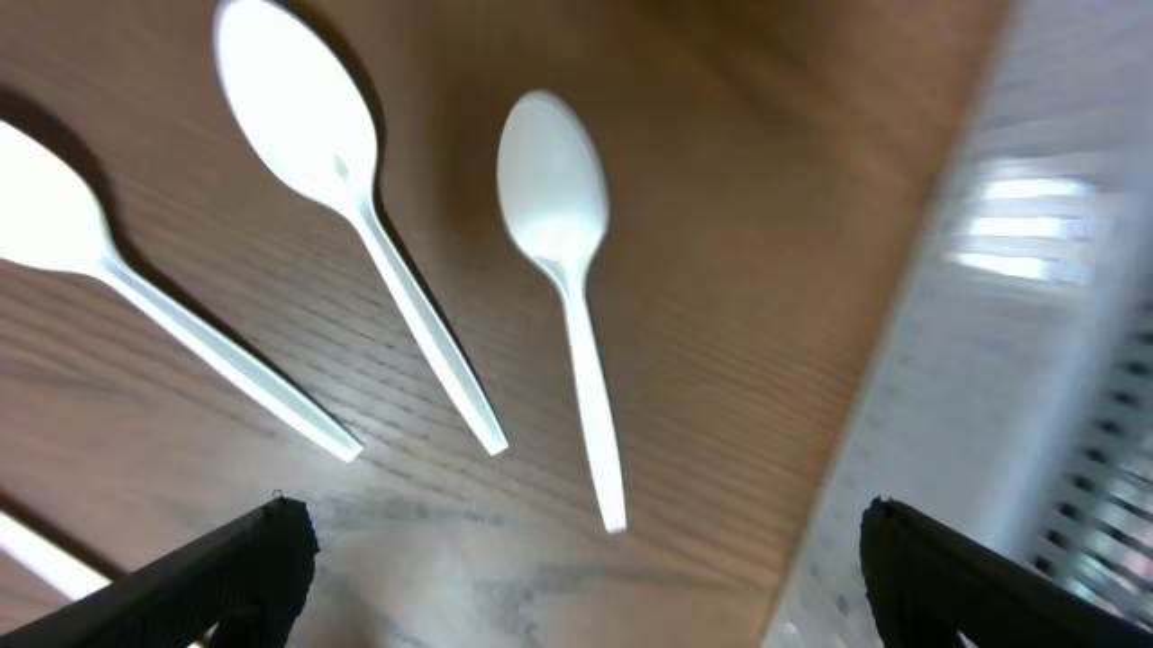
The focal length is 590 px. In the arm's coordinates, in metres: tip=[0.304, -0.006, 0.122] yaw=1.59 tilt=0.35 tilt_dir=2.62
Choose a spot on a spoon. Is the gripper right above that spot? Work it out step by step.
Spoon: at (550, 179)
Spot straight below the gripper: (513, 361)
Offset right in the image ≈ 0.012 m
Offset up in the image ≈ 0.067 m
Image right, in the arm's axes = (cos(yaw), sin(yaw)) = (cos(1.59), sin(1.59)) = (-0.019, 1.000)
Image up, in the arm's axes = (-sin(yaw), cos(yaw)) = (-1.000, -0.019)
Move = offset right × image right + offset up × image up = 0.012 × (-0.019, 1.000) + 0.067 × (-1.000, -0.019) = (-0.067, 0.011) m
Goal = tip + move = (0.304, -0.006) + (-0.067, 0.011) = (0.237, 0.005) m
Length of the move = √((-0.067)² + 0.011²) = 0.068 m
Lined up (within 0.02 m)? 0.068 ≥ 0.02, so no
